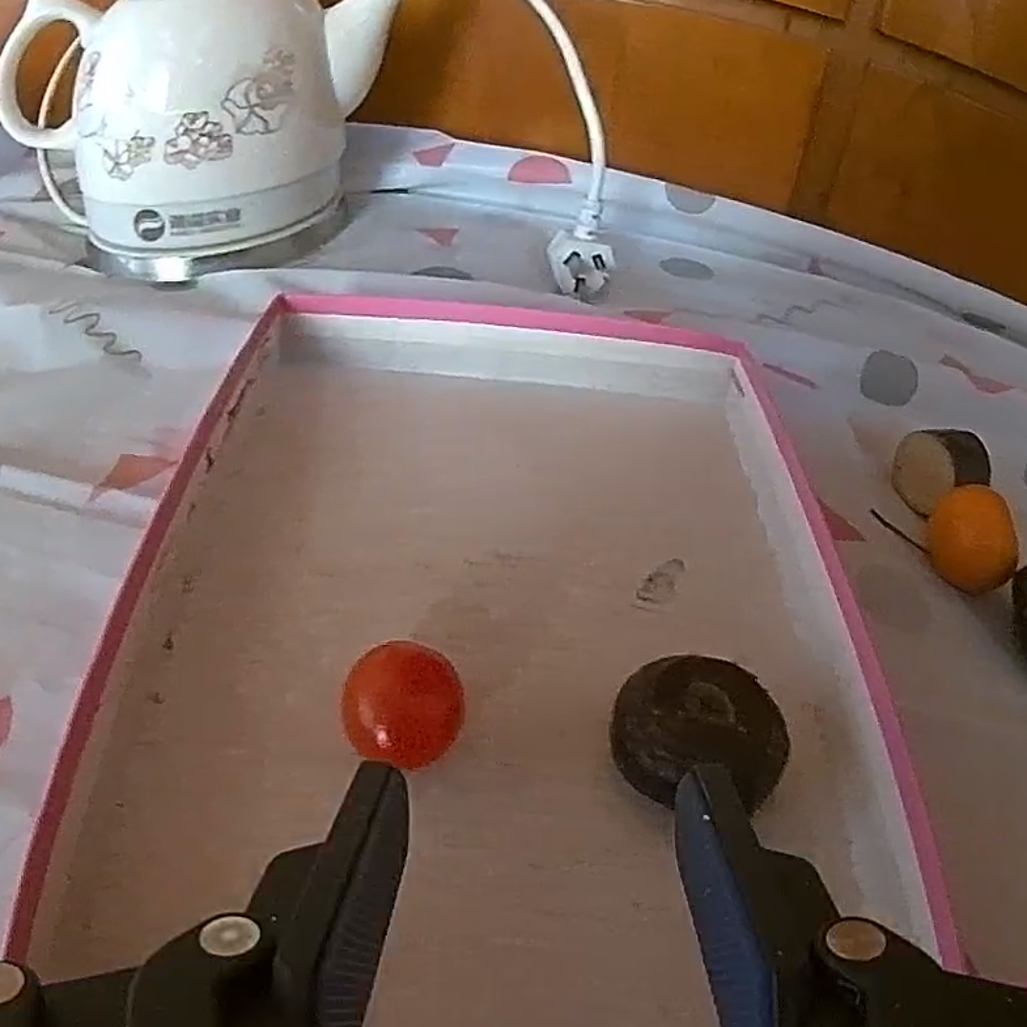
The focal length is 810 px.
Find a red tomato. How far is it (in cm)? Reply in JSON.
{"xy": [402, 703], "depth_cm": 17.6}
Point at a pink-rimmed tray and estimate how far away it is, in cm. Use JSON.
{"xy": [788, 458], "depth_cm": 25.6}
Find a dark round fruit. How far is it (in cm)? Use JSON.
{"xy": [699, 733], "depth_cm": 17.9}
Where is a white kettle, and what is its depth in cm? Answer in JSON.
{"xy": [199, 105], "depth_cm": 30.1}
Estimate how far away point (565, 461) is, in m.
0.280
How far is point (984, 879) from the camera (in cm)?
18.7
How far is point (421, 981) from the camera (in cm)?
15.2
